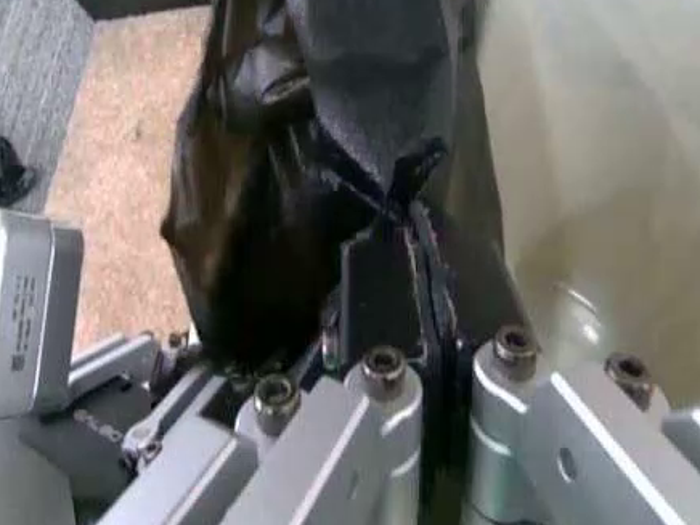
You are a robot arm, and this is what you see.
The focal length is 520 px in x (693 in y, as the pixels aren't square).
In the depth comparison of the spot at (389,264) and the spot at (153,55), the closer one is the spot at (389,264).
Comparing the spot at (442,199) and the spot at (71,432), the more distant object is the spot at (71,432).
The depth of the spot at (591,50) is 0.24 m.
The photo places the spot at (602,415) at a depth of 0.07 m.
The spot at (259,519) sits 0.06 m from the camera.
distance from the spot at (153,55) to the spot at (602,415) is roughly 0.69 m
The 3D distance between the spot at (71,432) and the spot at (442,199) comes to 0.14 m.
